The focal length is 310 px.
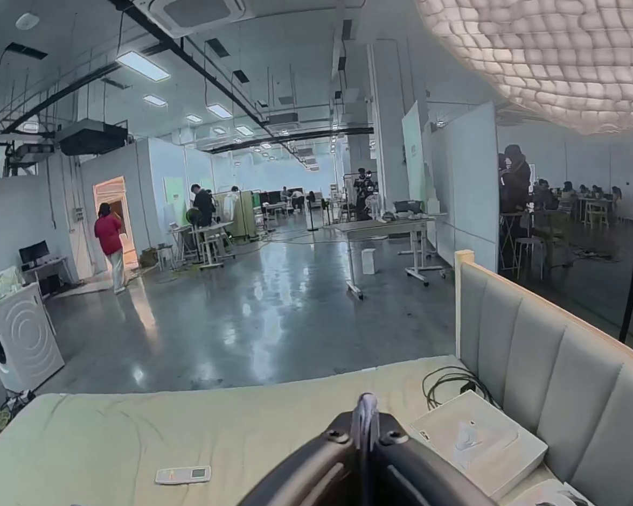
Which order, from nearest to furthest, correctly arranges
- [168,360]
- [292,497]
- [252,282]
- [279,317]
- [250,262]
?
[292,497] → [168,360] → [279,317] → [252,282] → [250,262]

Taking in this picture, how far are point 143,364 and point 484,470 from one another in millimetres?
2636

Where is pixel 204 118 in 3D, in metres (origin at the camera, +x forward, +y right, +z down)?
(7.025, -2.843, -3.385)

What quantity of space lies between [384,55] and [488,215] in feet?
15.259

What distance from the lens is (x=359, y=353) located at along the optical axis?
2.041 meters

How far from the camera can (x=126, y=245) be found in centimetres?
689.0

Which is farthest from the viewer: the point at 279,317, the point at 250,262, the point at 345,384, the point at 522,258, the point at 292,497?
the point at 250,262

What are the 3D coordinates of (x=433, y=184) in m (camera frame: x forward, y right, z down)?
(3.669, 1.467, -0.899)

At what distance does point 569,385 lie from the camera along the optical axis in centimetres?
40.8

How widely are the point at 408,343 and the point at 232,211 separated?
5.661 m

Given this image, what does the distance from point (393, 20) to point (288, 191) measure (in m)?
4.412

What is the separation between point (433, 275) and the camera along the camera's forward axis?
136.94 inches

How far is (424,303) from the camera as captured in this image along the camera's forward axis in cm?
271.5

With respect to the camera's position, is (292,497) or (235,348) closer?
(292,497)

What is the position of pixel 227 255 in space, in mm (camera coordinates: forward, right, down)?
(6252, -1847, 24)

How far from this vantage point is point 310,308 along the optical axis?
300.9cm

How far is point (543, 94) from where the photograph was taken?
635mm

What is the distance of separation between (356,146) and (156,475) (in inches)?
279.07

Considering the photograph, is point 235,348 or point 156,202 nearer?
point 235,348

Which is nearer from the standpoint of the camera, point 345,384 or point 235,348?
point 345,384

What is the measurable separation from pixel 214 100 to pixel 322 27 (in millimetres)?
3033

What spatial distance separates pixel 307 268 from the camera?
453.0 cm

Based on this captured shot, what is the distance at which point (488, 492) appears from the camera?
39.8cm
